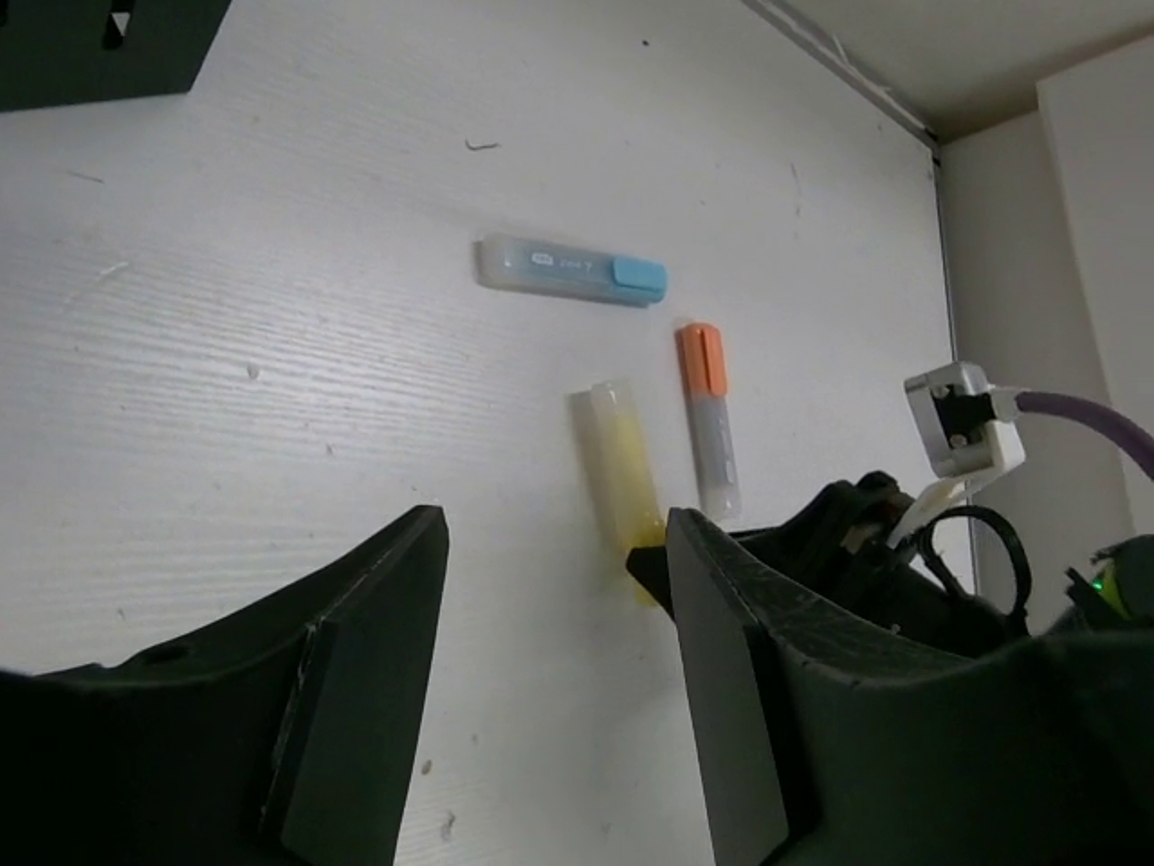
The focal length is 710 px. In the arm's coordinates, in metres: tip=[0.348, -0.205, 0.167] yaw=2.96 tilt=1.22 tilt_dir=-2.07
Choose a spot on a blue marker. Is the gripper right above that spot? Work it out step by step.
Blue marker: at (511, 262)
Spot straight below the gripper: (300, 552)
Error right in the image ≈ 0.085 m
Error up in the image ≈ 0.141 m
Image right, in the arm's axes = (cos(yaw), sin(yaw)) = (cos(2.96), sin(2.96)) = (-0.984, 0.181)
Image up, in the arm's axes = (-sin(yaw), cos(yaw)) = (-0.181, -0.984)
Move = error right × image right + error up × image up = 0.085 × (-0.984, 0.181) + 0.141 × (-0.181, -0.984) = (-0.109, -0.123) m
Goal = tip + move = (0.348, -0.205) + (-0.109, -0.123) = (0.239, -0.328) m
Length of the move = √((-0.109)² + (-0.123)²) = 0.164 m
Lined up (within 0.02 m)? 0.164 ≥ 0.02, so no
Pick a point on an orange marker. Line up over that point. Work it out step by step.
Orange marker: at (698, 341)
Spot straight below the gripper: (300, 552)
Error right in the image ≈ 0.216 m
Error up in the image ≈ 0.129 m
Image right, in the arm's axes = (cos(yaw), sin(yaw)) = (cos(2.96), sin(2.96)) = (-0.984, 0.181)
Image up, in the arm's axes = (-sin(yaw), cos(yaw)) = (-0.181, -0.984)
Move = error right × image right + error up × image up = 0.216 × (-0.984, 0.181) + 0.129 × (-0.181, -0.984) = (-0.236, -0.088) m
Goal = tip + move = (0.348, -0.205) + (-0.236, -0.088) = (0.112, -0.293) m
Length of the move = √((-0.236)² + (-0.088)²) = 0.252 m
Lined up before the move (within 0.02 m)? 0.252 ≥ 0.02, so no
